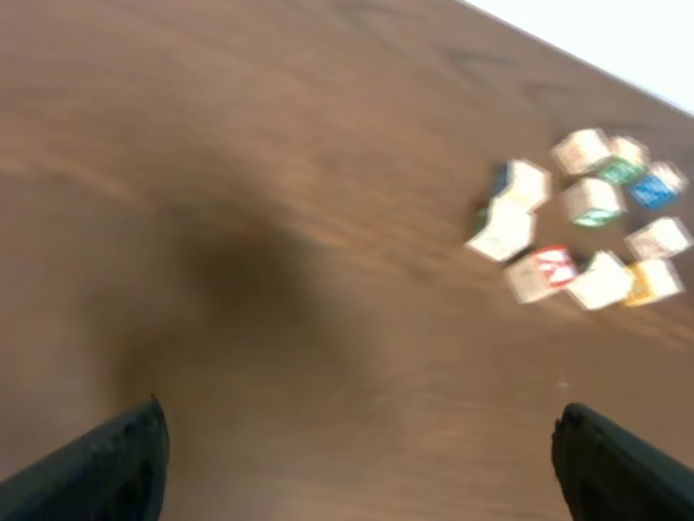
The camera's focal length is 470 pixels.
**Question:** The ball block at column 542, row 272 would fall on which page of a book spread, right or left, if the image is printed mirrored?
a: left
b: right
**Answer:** a

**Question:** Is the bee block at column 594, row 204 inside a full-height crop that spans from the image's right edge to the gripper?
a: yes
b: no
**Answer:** a

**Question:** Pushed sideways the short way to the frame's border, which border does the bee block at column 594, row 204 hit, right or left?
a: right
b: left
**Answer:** a

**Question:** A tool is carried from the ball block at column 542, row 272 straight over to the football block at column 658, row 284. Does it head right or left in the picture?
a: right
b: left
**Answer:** a

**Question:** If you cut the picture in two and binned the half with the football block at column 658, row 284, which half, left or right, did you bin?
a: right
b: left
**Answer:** a

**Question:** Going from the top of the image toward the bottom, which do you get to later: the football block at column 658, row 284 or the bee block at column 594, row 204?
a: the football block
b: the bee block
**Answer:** a

